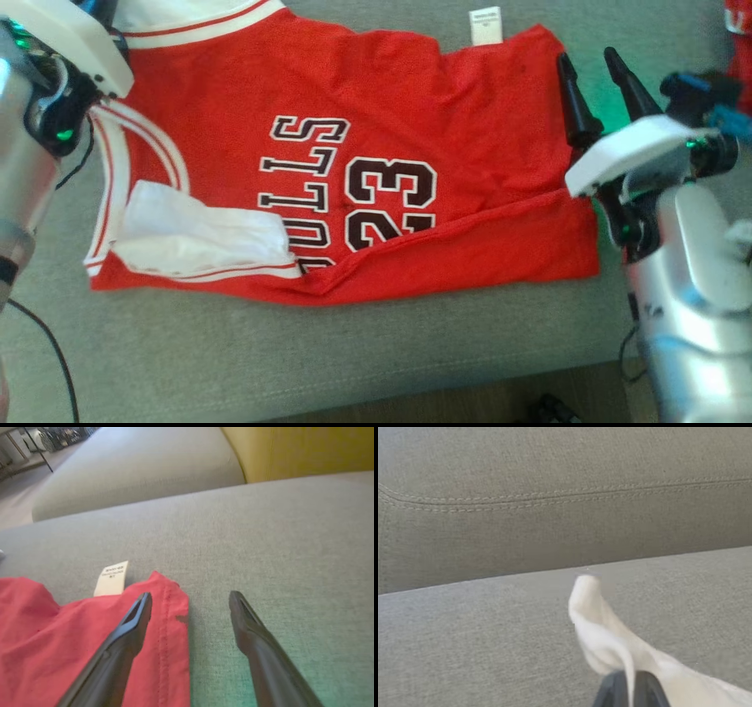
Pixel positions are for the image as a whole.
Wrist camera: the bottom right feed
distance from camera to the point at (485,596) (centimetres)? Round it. 24 centimetres
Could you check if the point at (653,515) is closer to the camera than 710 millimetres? yes
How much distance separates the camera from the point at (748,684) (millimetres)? 180 millimetres
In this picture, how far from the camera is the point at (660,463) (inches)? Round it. 16 inches
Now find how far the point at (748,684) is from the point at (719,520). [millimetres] 274 millimetres
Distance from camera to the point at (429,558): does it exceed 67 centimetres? no
